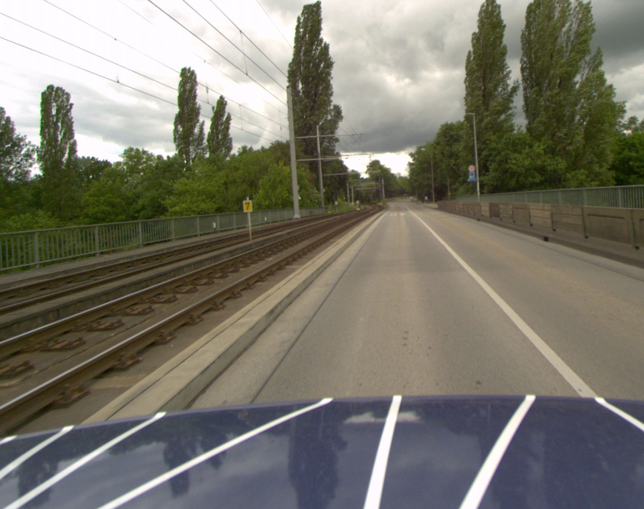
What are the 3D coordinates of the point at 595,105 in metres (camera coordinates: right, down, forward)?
(29.20, -15.57, 35.77)

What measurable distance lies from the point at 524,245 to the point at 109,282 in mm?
11017

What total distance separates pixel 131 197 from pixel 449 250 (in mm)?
58718

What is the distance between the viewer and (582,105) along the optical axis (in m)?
37.3

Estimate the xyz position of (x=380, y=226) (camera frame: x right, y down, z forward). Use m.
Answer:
(3.34, -1.50, 21.27)

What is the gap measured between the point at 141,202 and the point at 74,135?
3027cm

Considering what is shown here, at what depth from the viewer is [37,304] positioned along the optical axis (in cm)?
930

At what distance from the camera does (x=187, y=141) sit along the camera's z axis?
205 ft

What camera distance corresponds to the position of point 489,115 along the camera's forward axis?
44125mm

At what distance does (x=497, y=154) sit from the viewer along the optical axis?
4593 cm

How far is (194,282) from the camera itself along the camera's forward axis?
30.0 feet

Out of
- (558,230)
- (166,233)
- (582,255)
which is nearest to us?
(582,255)

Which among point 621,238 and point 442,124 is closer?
point 621,238

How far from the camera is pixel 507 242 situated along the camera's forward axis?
11.5 meters

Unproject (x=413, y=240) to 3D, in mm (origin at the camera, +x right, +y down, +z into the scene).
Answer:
(3370, -496, 13778)

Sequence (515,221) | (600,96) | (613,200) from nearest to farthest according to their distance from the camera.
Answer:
1. (613,200)
2. (515,221)
3. (600,96)

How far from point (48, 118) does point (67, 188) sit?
11.7 meters

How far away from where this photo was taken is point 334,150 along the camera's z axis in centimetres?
5738

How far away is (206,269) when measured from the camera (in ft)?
36.2

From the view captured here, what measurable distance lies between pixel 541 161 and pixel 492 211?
25295mm

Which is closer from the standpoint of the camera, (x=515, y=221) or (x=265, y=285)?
(x=265, y=285)

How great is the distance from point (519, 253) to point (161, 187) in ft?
183

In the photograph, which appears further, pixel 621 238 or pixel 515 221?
pixel 515 221
